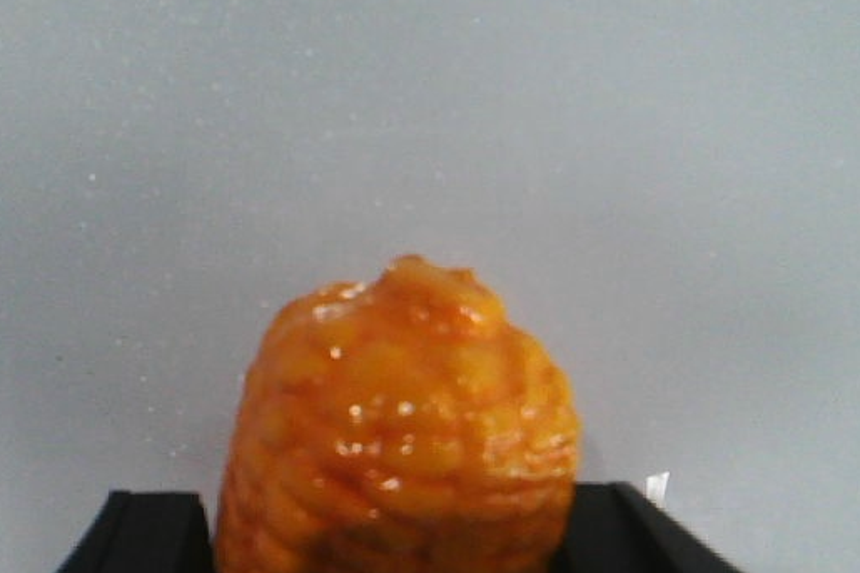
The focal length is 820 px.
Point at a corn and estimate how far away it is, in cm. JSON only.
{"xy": [398, 490], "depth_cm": 8.8}
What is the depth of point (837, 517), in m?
0.13
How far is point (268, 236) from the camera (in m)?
0.13
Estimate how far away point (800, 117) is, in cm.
12.3
